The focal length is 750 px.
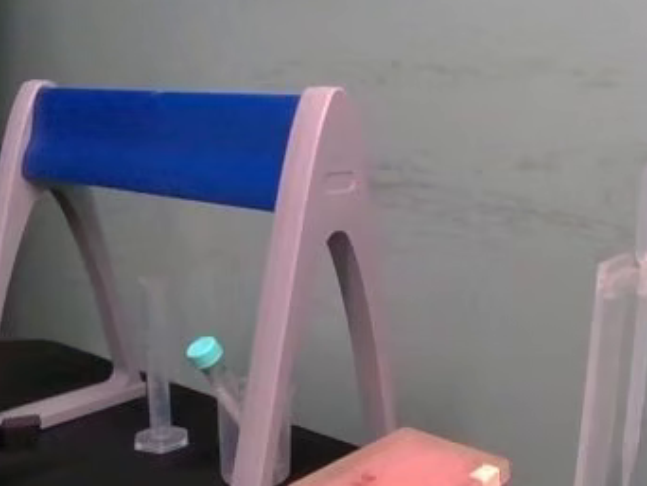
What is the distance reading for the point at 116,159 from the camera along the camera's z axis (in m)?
0.522

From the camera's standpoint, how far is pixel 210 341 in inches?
19.74

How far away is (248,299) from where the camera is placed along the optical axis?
3.405 ft

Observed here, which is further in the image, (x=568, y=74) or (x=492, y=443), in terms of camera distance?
(x=492, y=443)

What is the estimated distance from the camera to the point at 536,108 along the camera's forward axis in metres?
0.728

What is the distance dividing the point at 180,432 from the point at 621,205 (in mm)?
446

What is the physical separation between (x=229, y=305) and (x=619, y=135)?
1.932 ft

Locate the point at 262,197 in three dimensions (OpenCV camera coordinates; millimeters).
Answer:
(-35, -26, 440)

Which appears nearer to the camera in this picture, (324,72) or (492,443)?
(492,443)

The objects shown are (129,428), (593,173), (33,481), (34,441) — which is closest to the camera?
(34,441)

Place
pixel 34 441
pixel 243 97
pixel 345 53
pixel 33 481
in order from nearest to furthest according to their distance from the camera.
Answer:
pixel 34 441 < pixel 243 97 < pixel 33 481 < pixel 345 53

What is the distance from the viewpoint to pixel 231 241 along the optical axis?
1.041 m

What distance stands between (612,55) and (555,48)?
0.056m

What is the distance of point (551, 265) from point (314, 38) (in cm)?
38.8

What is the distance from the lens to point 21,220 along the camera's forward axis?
0.589 m

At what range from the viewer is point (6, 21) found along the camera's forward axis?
4.252 ft

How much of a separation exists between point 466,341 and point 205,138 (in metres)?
0.444

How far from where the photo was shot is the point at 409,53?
0.816 metres

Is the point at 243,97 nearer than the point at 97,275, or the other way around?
the point at 243,97

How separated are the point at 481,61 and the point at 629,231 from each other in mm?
229

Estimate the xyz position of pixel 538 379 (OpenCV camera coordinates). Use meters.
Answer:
(0.226, 0.143, 0.760)

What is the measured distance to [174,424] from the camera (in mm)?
634

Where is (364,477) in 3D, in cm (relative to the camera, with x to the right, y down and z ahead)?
(2.4, 13.8, 42.8)
